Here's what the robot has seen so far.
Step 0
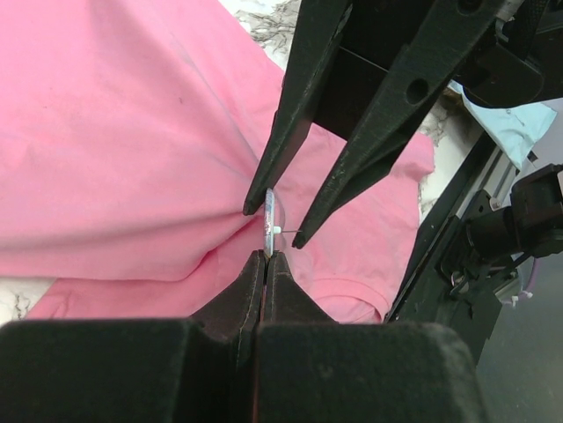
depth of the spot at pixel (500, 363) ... 434 millimeters
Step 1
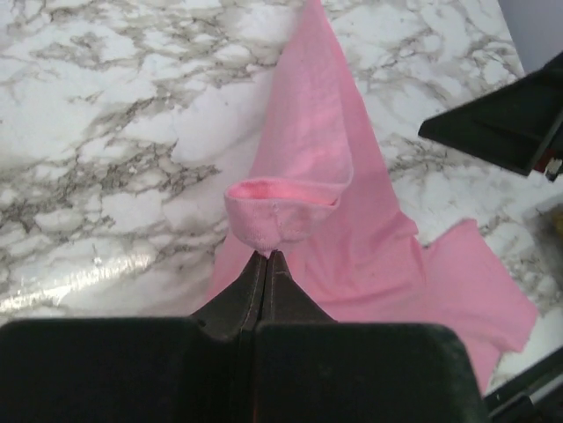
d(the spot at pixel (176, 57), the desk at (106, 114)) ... 103 millimeters
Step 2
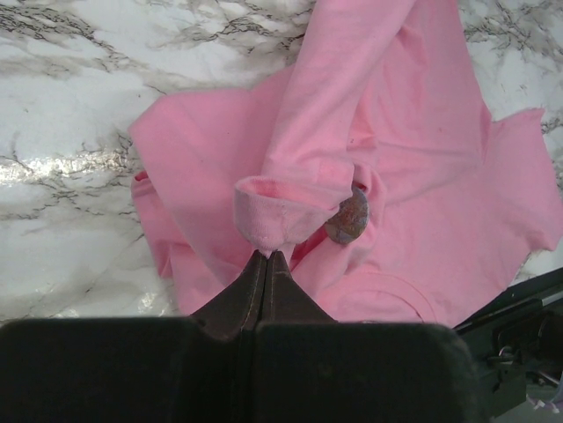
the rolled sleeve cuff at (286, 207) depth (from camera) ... 138 millimeters
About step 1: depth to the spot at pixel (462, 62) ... 537 millimeters
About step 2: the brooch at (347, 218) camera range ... 245 millimeters
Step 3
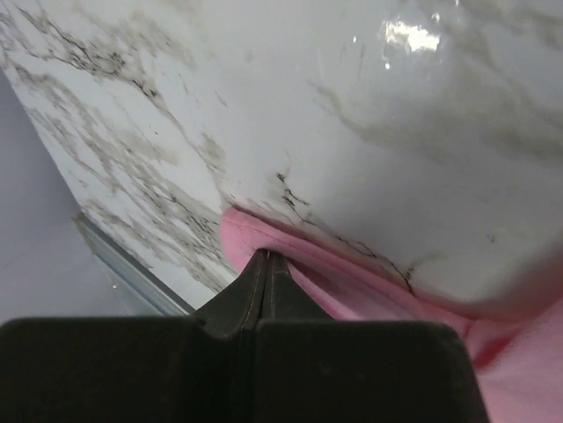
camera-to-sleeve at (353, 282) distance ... 128 millimeters
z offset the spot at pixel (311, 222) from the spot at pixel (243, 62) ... 26 millimeters
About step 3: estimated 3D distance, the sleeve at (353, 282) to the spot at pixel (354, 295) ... 7 millimeters
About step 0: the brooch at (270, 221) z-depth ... 141 millimeters
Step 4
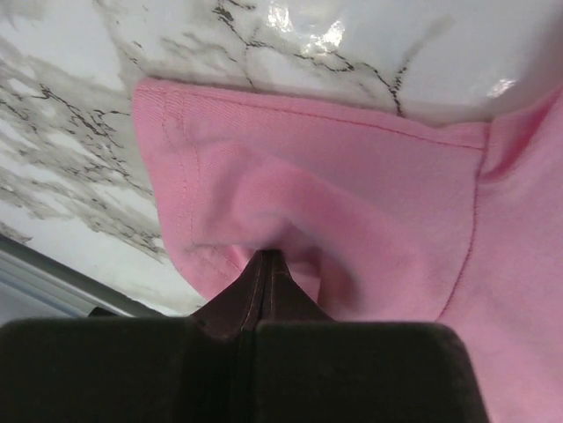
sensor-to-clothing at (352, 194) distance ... 110 millimeters
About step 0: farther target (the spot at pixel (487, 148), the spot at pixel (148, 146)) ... the spot at pixel (487, 148)
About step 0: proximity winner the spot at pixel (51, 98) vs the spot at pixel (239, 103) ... the spot at pixel (51, 98)
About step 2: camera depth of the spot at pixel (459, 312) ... 405 millimeters
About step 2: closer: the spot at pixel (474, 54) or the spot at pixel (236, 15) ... the spot at pixel (236, 15)
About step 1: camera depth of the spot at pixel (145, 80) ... 375 millimeters
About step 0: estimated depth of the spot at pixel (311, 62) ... 143 millimeters
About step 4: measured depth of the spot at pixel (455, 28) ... 73 millimeters
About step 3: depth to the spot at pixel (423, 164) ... 84 millimeters
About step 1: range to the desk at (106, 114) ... 357 millimeters
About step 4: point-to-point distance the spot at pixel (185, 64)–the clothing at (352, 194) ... 65 millimeters
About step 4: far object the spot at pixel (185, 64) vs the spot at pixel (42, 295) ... the spot at pixel (42, 295)
